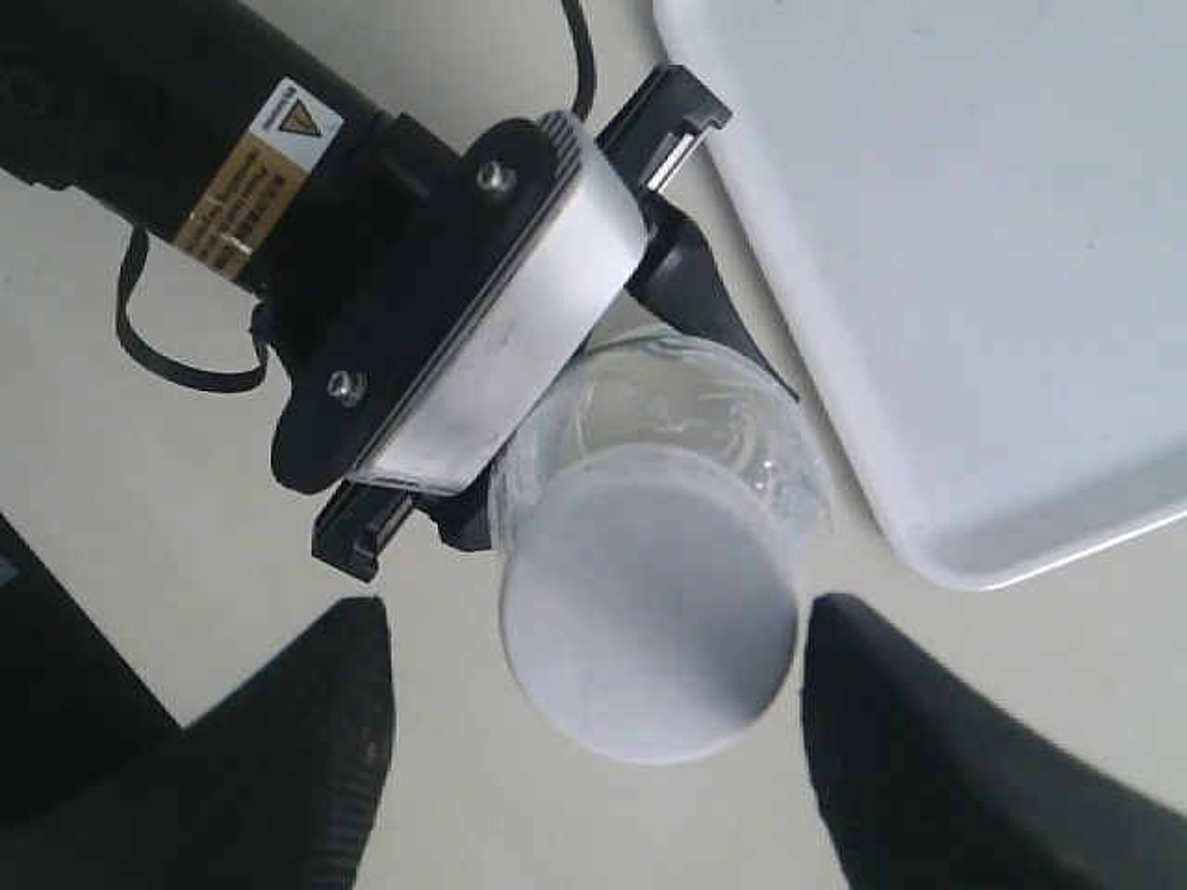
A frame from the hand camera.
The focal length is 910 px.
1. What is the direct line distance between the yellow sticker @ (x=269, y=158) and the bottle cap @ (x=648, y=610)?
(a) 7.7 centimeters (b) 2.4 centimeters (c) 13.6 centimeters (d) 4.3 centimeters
(c)
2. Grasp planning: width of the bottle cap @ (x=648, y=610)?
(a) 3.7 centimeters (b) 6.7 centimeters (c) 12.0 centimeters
(a)
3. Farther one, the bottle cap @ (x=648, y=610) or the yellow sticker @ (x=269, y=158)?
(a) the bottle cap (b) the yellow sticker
(b)
